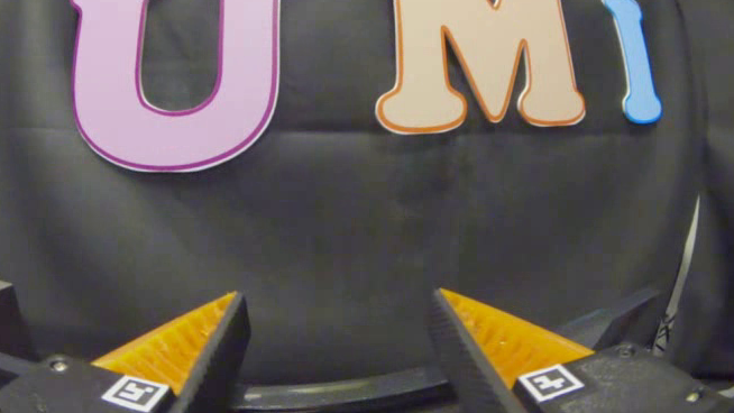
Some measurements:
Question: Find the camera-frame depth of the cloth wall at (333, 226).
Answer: 345 mm.

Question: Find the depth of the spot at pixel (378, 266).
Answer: 360 mm.

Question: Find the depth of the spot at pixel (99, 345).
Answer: 305 mm.

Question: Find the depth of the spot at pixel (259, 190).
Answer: 325 mm.

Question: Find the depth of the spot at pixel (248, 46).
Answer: 299 mm.

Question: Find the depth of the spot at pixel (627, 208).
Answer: 441 mm.

